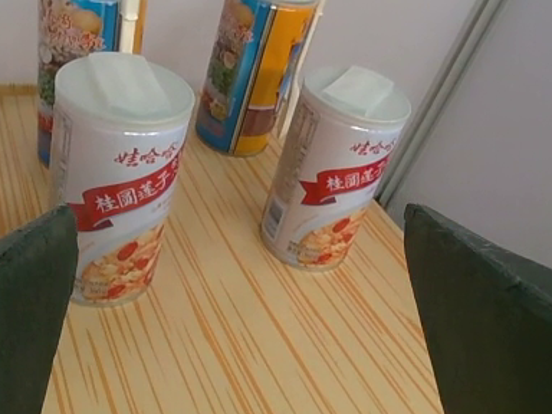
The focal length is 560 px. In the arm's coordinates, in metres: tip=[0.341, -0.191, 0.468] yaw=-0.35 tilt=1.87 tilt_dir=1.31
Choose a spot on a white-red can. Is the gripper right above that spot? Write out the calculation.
White-red can: at (350, 120)
Spot straight below the gripper: below the image
Offset right in the image: about 0.075 m
Offset up in the image: about 0.154 m
Image right, in the arm's axes = (cos(yaw), sin(yaw)) = (cos(-0.35), sin(-0.35)) = (0.939, -0.343)
Image up, in the arm's axes = (-sin(yaw), cos(yaw)) = (0.343, 0.939)
Move = offset right * image right + offset up * image up = 0.075 * (0.939, -0.343) + 0.154 * (0.343, 0.939) = (0.123, 0.119) m
New position = tip + move = (0.341, -0.191) + (0.123, 0.119) = (0.464, -0.072) m
Length of the move = sqrt(0.123^2 + 0.119^2) = 0.171 m
Lined up (within 0.02 m)? 0.171 >= 0.02, so no
